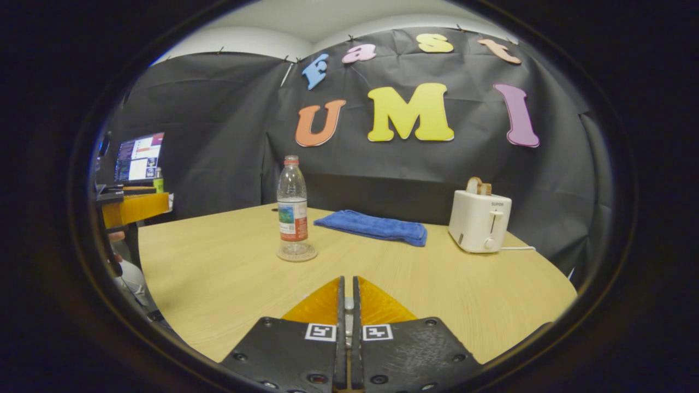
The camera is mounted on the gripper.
Q: From the camera's point of view, is the white toaster at (479, 221) more than 200 millimetres away? Answer in JSON.
A: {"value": true}
Q: From the camera's point of view, is the blue towel at (374, 226) more than 300 millimetres away? Answer in JSON.
A: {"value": true}
Q: From the camera's point of view, is the round coaster at (296, 254) more than 700 millimetres away? Answer in JSON.
A: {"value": false}
Q: From the camera's point of view, is the spot at (255, 292) more than 400 millimetres away? Answer in JSON.
A: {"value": false}
Q: From the camera's point of view, is the spot at (231, 286) more than 440 millimetres away? Answer in JSON.
A: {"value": false}
Q: From the camera's point of view, is the spot at (240, 250) more than 200 millimetres away? Answer in JSON.
A: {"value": true}
